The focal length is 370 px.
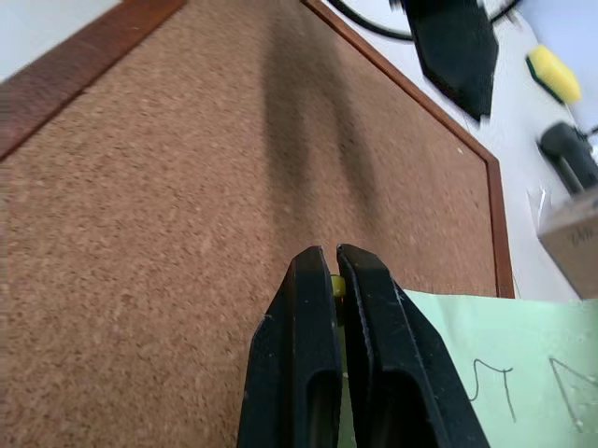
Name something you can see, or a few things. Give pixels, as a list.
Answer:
- tiny yellow pushpin (335,287)

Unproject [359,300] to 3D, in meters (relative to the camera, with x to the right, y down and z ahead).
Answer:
(0.013, 0.015, 0.072)

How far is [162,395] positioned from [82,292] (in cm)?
3.9

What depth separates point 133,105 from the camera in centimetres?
14.6

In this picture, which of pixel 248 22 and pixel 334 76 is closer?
pixel 248 22

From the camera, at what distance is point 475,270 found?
239mm

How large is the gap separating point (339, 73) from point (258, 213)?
0.142m

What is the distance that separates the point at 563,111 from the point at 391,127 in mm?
541

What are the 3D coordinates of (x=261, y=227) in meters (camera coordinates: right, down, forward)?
(-0.014, 0.001, 0.156)

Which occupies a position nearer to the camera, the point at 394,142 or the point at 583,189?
the point at 394,142

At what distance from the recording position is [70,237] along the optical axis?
0.112 meters

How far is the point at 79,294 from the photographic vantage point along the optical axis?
0.353ft

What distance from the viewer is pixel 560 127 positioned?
1.510ft

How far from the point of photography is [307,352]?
61 millimetres

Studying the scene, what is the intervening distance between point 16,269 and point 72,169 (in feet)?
0.121

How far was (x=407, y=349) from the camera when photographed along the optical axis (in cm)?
6.2

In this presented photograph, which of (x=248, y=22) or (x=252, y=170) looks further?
(x=248, y=22)

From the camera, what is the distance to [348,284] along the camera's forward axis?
0.265 ft
